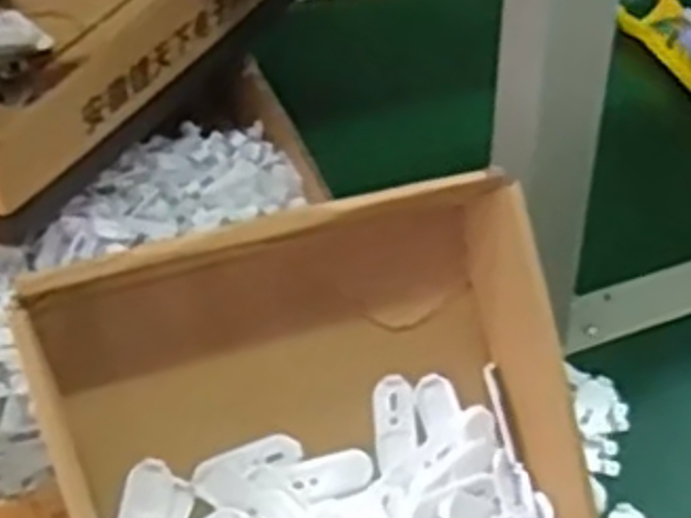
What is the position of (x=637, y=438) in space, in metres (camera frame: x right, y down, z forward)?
(0.164, 0.101, 0.651)

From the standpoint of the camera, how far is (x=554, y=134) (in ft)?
1.941

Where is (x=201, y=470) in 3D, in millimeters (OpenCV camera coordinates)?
(-63, 94, 529)

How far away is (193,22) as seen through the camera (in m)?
0.704

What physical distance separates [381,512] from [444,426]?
5.1cm

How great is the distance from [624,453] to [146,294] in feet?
0.914

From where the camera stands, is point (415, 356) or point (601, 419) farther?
point (601, 419)

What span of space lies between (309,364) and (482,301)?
0.282 ft

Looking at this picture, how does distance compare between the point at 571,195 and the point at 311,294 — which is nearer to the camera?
the point at 311,294

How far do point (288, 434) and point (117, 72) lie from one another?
223 mm

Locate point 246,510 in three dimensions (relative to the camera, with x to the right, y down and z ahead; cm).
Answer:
(-4.4, 11.1, 52.2)

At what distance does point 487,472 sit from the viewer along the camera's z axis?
0.544 metres

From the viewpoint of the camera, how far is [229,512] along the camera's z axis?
20.51 inches

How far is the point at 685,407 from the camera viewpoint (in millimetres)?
668

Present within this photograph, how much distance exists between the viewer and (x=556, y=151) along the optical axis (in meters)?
0.598

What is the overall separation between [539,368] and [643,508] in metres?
0.135

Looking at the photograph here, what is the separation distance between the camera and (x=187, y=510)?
0.526 metres

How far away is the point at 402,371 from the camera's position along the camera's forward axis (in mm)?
555

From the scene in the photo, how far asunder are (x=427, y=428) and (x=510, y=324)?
0.208ft

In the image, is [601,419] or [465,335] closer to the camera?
[465,335]

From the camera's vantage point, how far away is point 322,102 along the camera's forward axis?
104.9cm
